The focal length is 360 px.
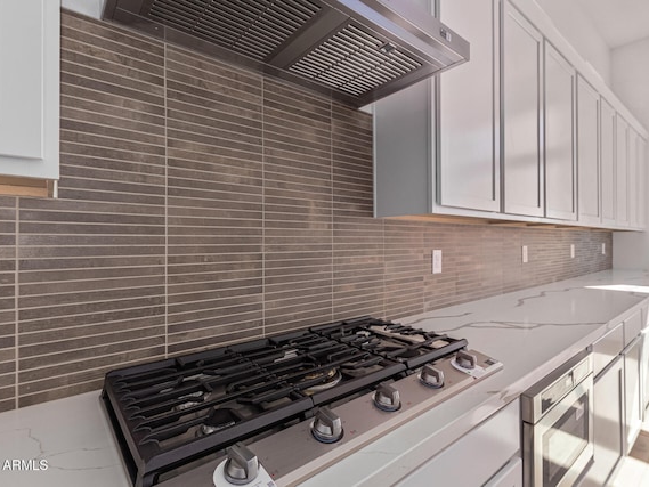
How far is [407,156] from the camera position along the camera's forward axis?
4.04 ft

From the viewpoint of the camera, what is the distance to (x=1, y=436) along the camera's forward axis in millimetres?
641

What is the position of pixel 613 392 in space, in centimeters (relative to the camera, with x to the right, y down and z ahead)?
(125, 65, 152)

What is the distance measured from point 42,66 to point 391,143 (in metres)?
1.03

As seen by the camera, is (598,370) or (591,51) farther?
(591,51)

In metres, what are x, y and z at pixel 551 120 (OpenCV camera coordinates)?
(1.15, -0.63, 1.79)

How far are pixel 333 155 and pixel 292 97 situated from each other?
237 millimetres

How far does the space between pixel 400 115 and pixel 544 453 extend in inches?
44.2

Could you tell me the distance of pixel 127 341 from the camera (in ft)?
2.81

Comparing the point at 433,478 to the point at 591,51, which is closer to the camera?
the point at 433,478

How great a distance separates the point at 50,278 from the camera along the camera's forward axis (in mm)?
767

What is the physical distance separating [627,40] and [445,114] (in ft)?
13.9

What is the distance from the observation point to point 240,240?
104cm

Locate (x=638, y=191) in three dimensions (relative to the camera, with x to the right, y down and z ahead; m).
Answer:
(3.06, -0.51, 3.42)

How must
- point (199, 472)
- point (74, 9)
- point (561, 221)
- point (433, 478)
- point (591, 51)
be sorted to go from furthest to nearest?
point (591, 51) → point (561, 221) → point (74, 9) → point (433, 478) → point (199, 472)

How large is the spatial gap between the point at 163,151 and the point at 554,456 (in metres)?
1.38

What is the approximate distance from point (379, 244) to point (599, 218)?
75.8 inches

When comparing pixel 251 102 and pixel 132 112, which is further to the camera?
pixel 251 102

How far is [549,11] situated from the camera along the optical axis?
271 cm

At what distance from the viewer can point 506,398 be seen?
838 millimetres

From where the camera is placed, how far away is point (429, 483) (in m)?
0.64

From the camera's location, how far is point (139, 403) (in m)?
0.66

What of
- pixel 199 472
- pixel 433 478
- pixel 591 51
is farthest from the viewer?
pixel 591 51
